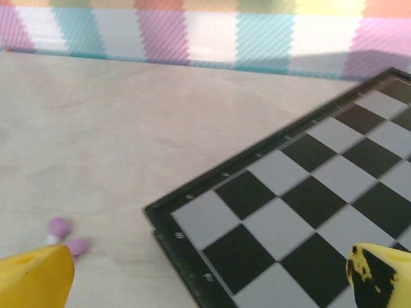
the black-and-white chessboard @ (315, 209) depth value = 22.4 cm
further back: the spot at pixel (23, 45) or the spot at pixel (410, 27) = the spot at pixel (23, 45)
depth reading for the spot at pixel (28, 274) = 7.2 cm
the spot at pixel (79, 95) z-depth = 43.9 cm
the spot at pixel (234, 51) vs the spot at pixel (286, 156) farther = the spot at pixel (234, 51)
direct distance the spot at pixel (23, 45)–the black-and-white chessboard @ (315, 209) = 66.7 cm
